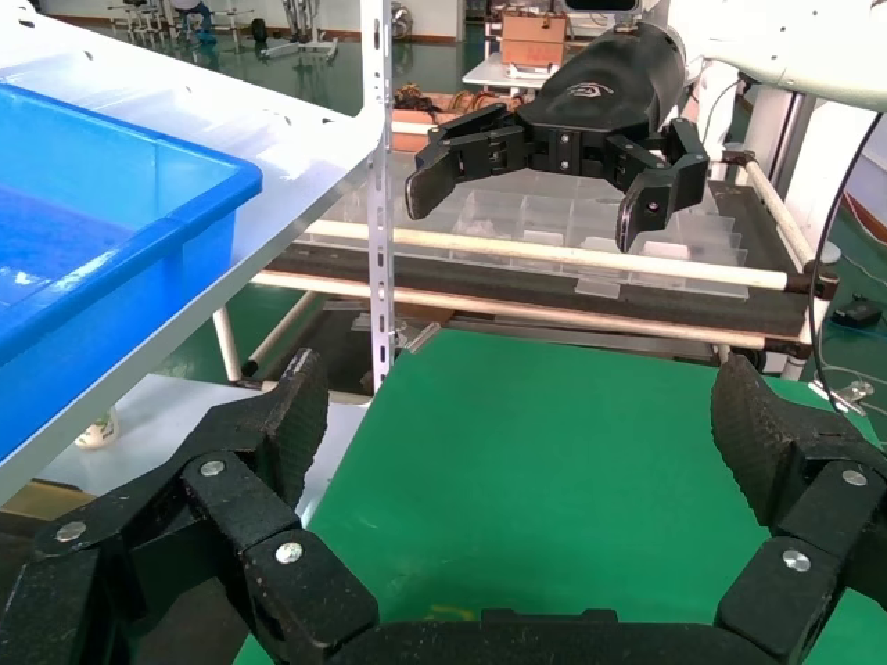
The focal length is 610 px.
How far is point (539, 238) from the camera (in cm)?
107.5
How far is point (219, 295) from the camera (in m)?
0.37
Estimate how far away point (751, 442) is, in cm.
13.7
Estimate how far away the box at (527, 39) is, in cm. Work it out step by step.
Actual size ≈ 27.0 cm
Edges: (502, 39), (564, 41)
Size in pixels = √((564 - 502)² + (41 - 39)²) = 62 px
Distance = focal length · actual size / size in pixels = 610 · 27.0 / 62 = 265.6 cm
